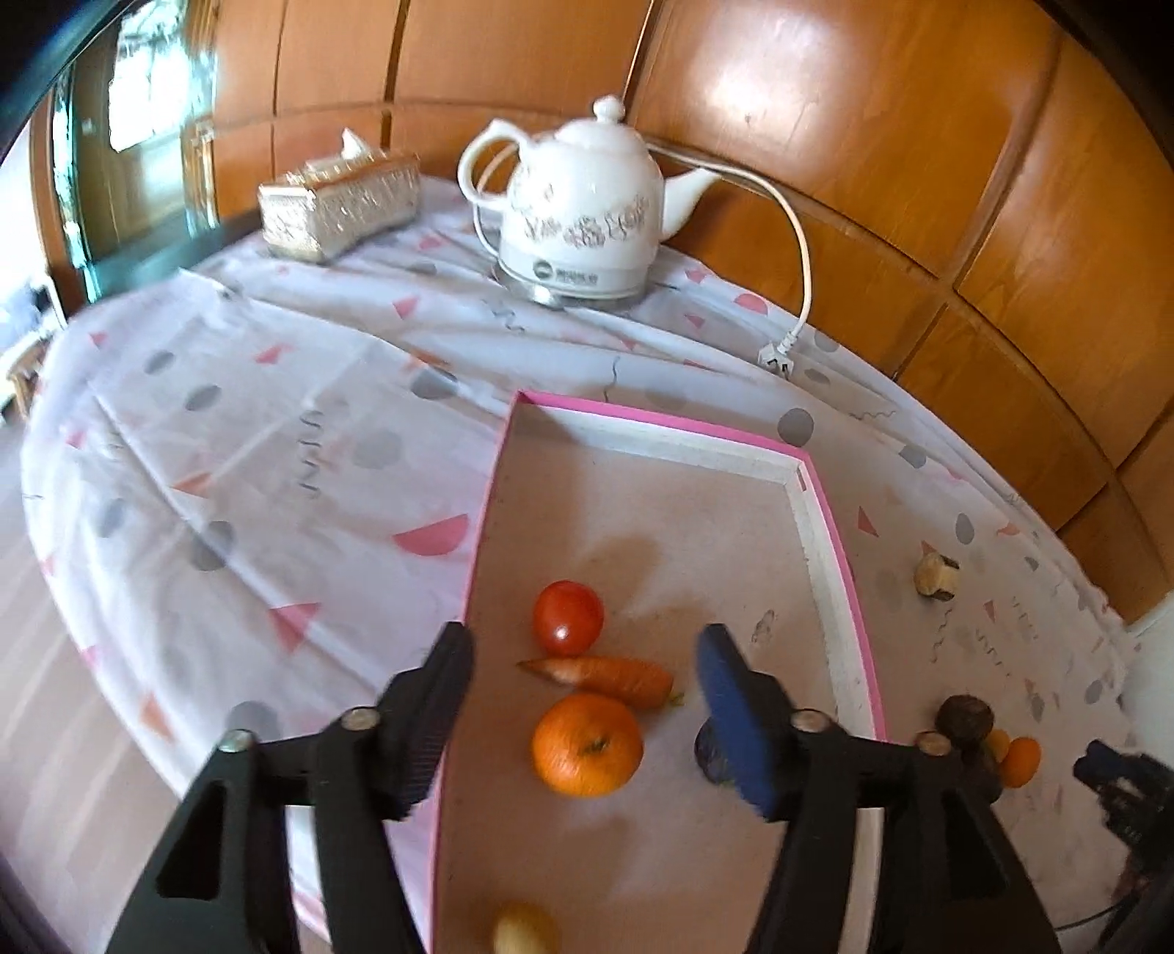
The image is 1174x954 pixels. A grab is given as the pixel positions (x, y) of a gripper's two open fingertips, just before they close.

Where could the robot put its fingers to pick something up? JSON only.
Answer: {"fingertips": [[539, 686], [621, 813]]}

